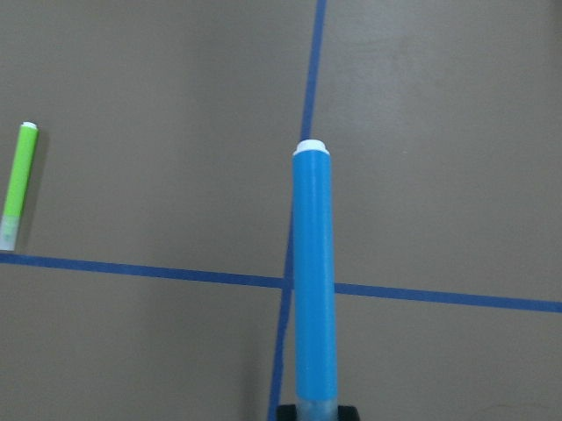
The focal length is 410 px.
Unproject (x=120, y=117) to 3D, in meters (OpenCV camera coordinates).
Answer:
(-0.168, -0.096, 0.423)

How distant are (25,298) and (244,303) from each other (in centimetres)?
22.0

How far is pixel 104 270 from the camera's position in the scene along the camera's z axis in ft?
1.32

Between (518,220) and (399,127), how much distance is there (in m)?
0.14

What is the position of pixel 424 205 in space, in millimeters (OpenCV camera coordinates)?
(140, -3, 396)

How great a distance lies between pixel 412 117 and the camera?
0.41 meters

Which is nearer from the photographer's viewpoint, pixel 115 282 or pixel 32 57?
pixel 115 282

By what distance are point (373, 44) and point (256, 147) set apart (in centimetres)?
16.2

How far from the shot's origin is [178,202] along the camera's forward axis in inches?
16.10

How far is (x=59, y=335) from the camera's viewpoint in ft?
1.31

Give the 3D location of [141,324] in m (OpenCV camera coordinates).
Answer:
(-0.136, 0.113, 0.395)

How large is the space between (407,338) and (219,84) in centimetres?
31.3

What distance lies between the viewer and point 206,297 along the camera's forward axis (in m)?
0.40

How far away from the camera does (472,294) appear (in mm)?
383

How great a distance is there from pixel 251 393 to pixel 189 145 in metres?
0.25

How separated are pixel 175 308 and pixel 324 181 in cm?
27.7

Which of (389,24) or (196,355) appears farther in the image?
(389,24)

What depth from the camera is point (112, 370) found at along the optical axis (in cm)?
39.1

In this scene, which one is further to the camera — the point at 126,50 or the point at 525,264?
the point at 126,50

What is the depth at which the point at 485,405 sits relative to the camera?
371 mm

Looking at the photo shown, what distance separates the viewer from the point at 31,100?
43.1cm
